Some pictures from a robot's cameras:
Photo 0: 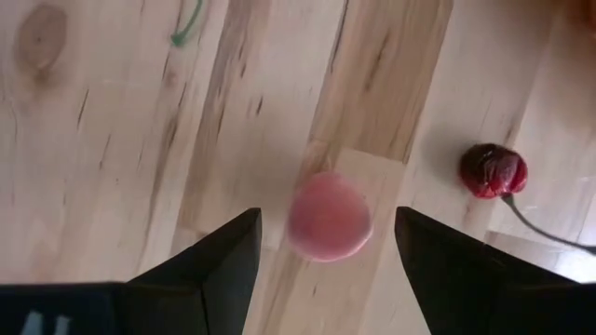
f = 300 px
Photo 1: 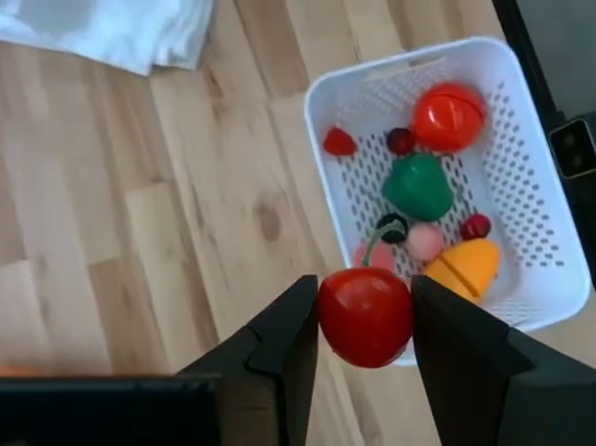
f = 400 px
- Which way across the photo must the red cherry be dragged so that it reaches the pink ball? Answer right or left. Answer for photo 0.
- left
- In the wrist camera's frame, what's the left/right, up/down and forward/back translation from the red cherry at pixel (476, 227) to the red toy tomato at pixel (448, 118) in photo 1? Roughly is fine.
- left 3 cm / up 8 cm / back 2 cm
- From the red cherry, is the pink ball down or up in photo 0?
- down
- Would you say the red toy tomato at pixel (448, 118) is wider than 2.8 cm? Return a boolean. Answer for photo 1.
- true
